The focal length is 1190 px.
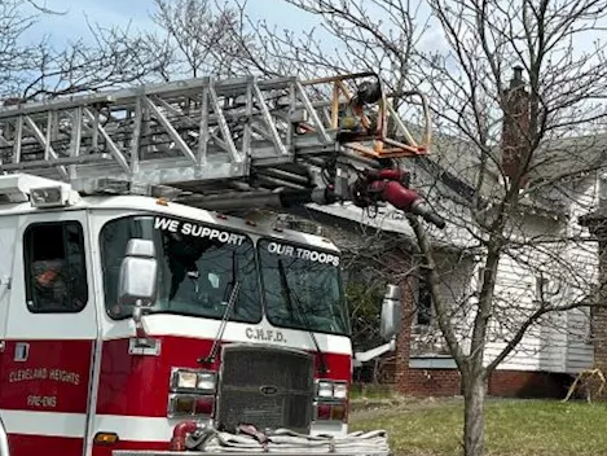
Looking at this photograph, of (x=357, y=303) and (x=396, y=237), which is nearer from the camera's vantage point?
(x=396, y=237)

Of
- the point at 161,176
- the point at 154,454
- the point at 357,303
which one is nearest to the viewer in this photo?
the point at 154,454

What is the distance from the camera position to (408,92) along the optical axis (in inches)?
374

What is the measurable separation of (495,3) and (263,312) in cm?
310

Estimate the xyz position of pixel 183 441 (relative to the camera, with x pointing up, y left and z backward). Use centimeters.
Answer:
(-130, 72, -748)

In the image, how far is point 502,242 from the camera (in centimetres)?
909

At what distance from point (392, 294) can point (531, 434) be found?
5.24 metres

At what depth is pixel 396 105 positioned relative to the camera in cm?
970

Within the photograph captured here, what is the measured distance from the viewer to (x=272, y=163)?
316 inches

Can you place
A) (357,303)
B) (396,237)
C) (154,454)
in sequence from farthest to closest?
(357,303) → (396,237) → (154,454)

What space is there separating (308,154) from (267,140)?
37 centimetres

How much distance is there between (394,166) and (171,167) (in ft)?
5.06

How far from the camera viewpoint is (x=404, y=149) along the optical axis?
325 inches

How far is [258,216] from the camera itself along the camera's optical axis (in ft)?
28.6

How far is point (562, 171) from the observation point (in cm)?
963

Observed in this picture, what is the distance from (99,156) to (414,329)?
357 centimetres

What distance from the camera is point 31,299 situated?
324 inches

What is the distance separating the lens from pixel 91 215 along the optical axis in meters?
7.97

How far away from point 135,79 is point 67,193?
10.4 m

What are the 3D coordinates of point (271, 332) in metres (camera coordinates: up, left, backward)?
(-0.71, 0.21, -8.28)

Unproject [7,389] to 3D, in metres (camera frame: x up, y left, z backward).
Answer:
(-1.06, 1.92, -8.19)

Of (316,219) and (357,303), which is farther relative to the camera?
(357,303)

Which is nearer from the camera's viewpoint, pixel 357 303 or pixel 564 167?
pixel 564 167
